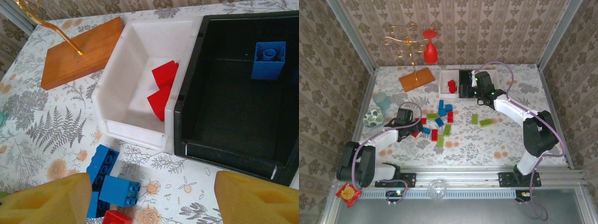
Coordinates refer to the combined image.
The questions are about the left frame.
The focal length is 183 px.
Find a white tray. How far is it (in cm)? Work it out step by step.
Pixel: (136, 131)
Opposite edges: (129, 142), (155, 20)
Span in pixels = sqrt((155 - 129)**2 + (142 - 20)**2) = 125 px
Physical span ~ 18.3 cm
Depth = focal length * physical span / span in pixels = 183 * 18.3 / 125 = 26.8 cm
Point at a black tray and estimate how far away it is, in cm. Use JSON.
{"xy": [224, 156], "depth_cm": 19.7}
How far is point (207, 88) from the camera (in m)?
0.275
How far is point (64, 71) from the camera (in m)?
0.402
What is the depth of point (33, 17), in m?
0.302
